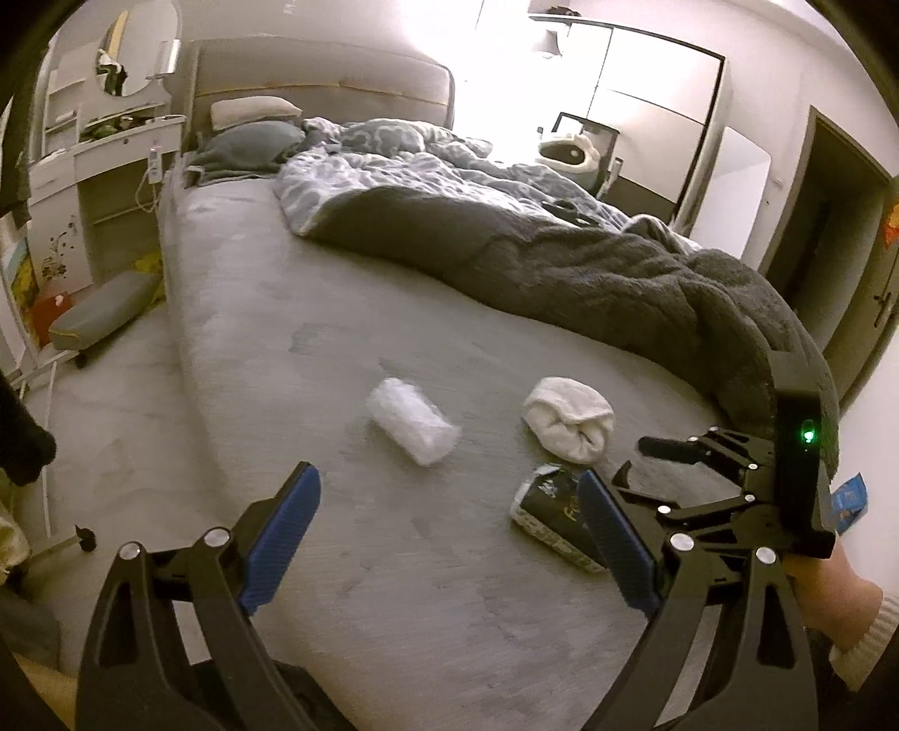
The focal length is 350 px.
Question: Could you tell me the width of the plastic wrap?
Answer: 3.5 cm

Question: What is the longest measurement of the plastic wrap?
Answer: 6.5 cm

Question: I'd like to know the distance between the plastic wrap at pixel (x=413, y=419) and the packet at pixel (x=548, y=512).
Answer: 10.1 cm

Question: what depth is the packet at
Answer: 18.6 cm

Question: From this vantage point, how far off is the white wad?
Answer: 24.0 cm

